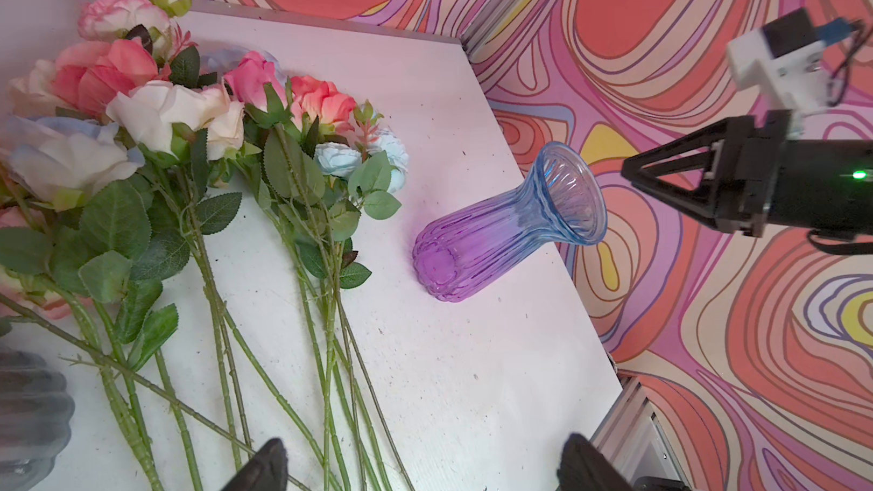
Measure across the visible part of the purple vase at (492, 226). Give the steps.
Real size ≈ 22.6 cm
Opposite edges: (413, 260), (596, 183)
Apparent size = √((596 - 413)² + (260 - 183)²) = 199 px
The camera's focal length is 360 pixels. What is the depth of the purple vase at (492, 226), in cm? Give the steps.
Distance from the camera = focal length · real size / apparent size = 360 · 22.6 / 199 = 40.9 cm
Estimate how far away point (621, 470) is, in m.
0.591
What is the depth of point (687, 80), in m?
0.544
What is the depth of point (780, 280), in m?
0.521
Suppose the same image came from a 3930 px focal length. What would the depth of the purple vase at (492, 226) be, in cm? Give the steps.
Distance from the camera = focal length · real size / apparent size = 3930 · 22.6 / 199 = 446.3 cm
